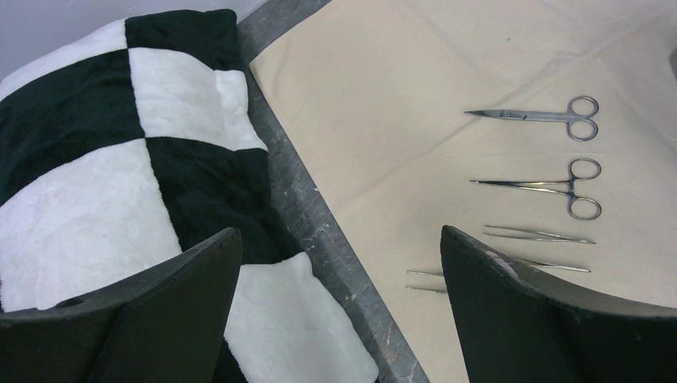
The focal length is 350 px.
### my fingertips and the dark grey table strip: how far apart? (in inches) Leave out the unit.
11.9

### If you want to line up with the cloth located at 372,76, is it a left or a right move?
right

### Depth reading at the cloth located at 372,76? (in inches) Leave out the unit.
18.4

